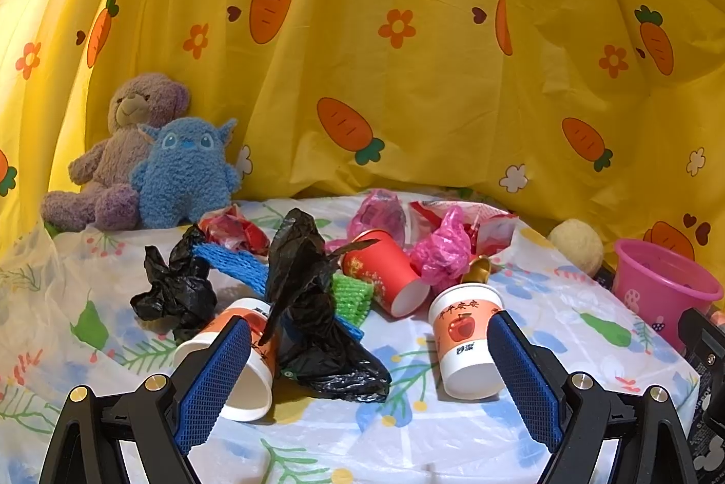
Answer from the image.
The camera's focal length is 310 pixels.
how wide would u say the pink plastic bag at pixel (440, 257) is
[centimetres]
5.9 centimetres

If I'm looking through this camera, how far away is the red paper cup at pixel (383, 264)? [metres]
0.310 metres

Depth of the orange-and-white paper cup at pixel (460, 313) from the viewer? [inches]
9.2 inches

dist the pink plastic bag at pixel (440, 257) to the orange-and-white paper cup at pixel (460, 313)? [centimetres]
5.8 centimetres

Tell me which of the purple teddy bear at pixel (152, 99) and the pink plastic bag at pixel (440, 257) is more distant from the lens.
the purple teddy bear

